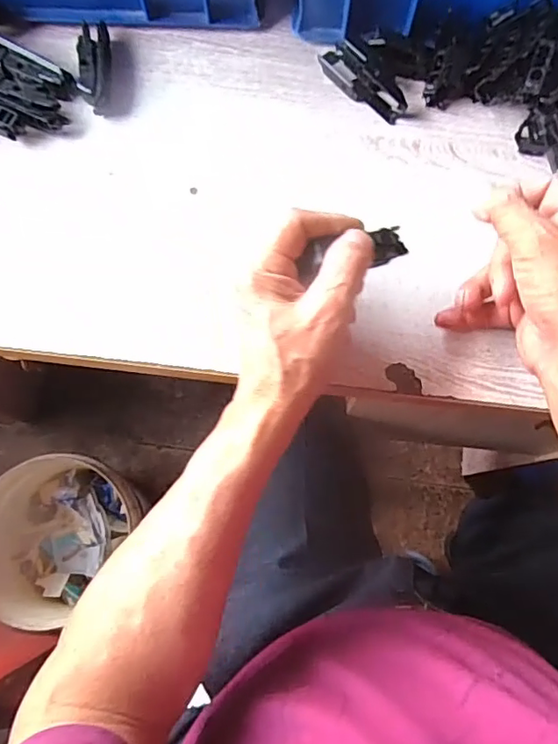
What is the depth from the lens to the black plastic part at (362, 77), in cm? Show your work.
Edge pixels: (330, 50), (404, 117)
Real size parallel to the image plane ≈ 7.7 cm
Apparent size = √((404 - 330)² + (117 - 50)²) = 100 px
Focal length ≈ 530 px
Depth = focal length × real size / apparent size = 530 × 7.7 / 100 = 40.8 cm
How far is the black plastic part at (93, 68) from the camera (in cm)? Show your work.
Edge pixels: (99, 23), (98, 114)
Real size parallel to the image plane ≈ 7.2 cm
Apparent size = √((99 - 98)² + (114 - 23)²) = 91 px
Depth = focal length × real size / apparent size = 530 × 7.2 / 91 = 41.9 cm
